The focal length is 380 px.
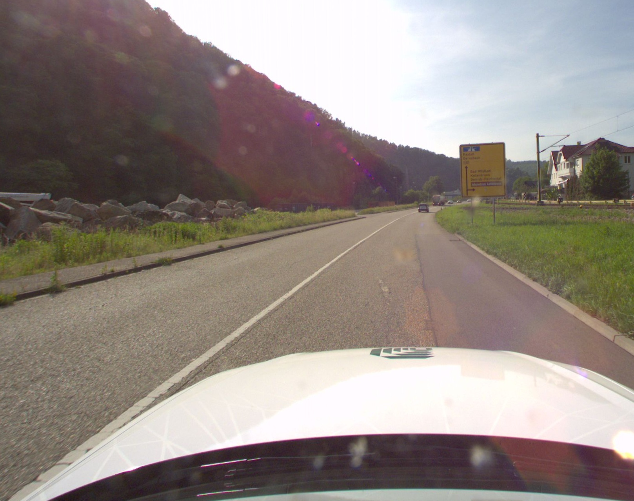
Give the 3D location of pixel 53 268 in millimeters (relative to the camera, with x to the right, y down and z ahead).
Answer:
(-5652, 308, 10013)

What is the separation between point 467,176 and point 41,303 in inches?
732

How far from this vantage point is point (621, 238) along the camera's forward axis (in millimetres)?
7989

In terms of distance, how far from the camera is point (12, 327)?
601cm

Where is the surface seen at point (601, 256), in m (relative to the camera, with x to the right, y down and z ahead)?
(5.12, 0.16, 6.03)

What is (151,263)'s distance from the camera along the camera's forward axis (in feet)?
35.3

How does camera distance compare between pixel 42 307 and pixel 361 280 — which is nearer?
pixel 42 307

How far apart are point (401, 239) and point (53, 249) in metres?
11.8

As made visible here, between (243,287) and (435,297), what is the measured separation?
3739 mm

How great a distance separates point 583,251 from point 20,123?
10375 centimetres

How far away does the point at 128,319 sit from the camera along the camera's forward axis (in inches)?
234

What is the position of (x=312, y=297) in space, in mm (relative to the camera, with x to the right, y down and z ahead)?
(5, 752, 6674)

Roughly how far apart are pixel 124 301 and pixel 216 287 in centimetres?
147

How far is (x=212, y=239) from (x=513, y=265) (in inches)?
479

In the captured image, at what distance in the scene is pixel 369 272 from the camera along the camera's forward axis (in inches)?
351

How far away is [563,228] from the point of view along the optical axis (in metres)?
13.2

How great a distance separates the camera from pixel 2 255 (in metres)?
9.56

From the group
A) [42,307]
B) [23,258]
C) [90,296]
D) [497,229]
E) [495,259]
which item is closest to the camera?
[42,307]

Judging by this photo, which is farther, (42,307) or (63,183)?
(63,183)

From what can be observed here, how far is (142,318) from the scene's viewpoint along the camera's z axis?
19.8ft

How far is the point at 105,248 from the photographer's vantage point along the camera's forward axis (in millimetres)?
12792

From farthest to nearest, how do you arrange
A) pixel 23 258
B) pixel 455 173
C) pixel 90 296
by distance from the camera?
pixel 455 173
pixel 23 258
pixel 90 296
